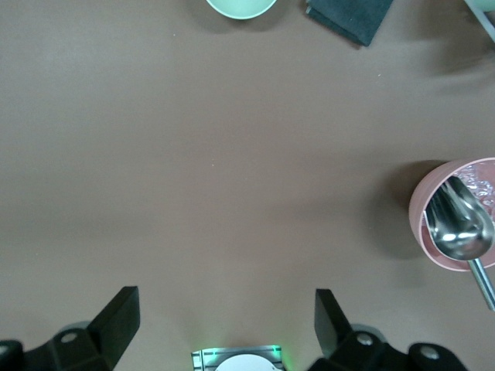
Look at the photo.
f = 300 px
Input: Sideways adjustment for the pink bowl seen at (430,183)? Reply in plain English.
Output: The lateral offset of the pink bowl seen at (430,183) from the gripper fingertips is 309 millimeters to the right.
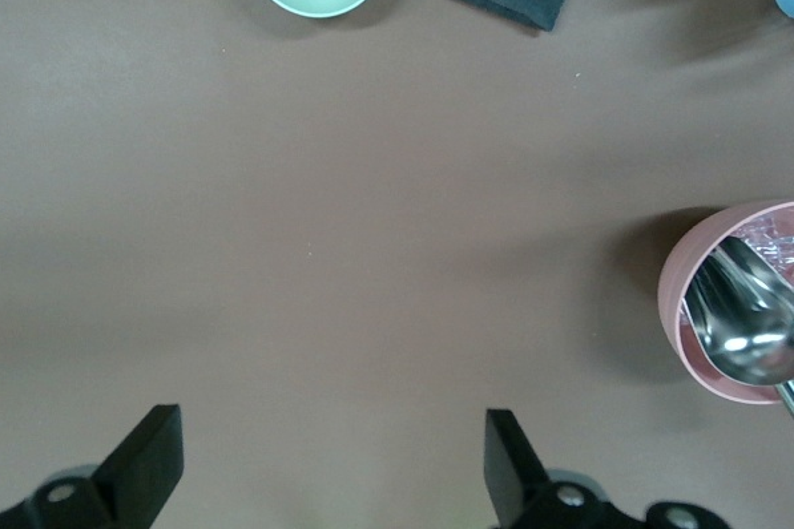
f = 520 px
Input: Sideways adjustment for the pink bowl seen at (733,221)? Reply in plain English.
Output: The lateral offset of the pink bowl seen at (733,221) from the gripper fingertips is 331 millimeters to the right.
